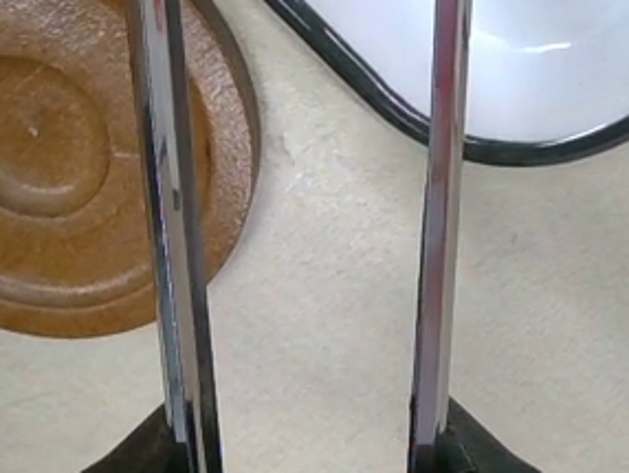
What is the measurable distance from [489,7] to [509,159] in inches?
1.26

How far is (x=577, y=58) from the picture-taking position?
186mm

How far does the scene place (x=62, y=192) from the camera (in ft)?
0.701

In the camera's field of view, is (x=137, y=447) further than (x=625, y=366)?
No

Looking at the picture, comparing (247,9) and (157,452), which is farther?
(247,9)

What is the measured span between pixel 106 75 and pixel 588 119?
0.345 ft

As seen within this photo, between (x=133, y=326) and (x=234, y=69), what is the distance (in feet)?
0.245

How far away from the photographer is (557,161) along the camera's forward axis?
186 mm

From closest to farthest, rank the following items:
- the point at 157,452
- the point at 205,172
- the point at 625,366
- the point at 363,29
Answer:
the point at 157,452
the point at 363,29
the point at 205,172
the point at 625,366

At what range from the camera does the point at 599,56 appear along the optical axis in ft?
0.605

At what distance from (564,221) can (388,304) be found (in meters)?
0.050

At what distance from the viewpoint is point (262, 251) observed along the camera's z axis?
225 mm

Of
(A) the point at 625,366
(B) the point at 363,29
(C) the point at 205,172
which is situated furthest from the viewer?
(A) the point at 625,366

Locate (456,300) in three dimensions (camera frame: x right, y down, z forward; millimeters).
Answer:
(37, 17, 227)

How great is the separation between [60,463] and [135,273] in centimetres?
8.6

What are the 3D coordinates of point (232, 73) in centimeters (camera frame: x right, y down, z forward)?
(-1.8, -3.5, 19.2)

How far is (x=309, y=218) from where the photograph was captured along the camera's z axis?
8.62 inches

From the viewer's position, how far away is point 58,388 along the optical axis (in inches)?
9.94

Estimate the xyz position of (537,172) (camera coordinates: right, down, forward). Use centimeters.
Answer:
(5.3, -1.5, 20.8)

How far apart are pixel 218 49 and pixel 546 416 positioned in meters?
0.137

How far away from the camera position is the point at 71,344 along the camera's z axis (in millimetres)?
244

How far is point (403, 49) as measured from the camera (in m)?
0.185

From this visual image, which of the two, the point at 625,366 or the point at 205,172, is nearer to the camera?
the point at 205,172
